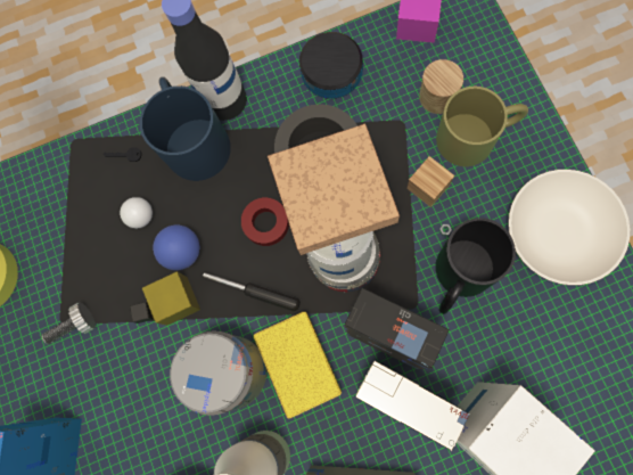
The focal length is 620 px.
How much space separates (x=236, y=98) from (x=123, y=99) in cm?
109.2

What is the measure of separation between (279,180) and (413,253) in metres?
0.351

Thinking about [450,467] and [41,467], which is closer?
[41,467]

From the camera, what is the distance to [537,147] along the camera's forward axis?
0.807 meters

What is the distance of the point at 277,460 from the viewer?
0.648m

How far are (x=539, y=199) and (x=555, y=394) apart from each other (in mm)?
239

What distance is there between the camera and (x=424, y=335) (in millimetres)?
601

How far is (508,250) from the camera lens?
2.261 feet

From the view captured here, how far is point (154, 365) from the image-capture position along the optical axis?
0.785m

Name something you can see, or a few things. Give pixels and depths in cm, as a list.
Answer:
- mug (182, 129): 84.5 cm
- block (171, 299): 75.4 cm
- screwdriver (262, 294): 77.6 cm
- bowl (569, 227): 77.8 cm

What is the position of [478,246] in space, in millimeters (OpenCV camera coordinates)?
(205, 11, 782)

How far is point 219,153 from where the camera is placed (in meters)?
0.794

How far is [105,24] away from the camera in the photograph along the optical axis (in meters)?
1.837

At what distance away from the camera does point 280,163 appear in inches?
19.03

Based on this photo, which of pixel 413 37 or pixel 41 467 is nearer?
pixel 41 467

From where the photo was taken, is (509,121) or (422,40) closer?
(509,121)

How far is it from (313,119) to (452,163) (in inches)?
7.52

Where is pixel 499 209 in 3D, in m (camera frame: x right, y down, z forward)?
(0.235, -0.037, 0.794)
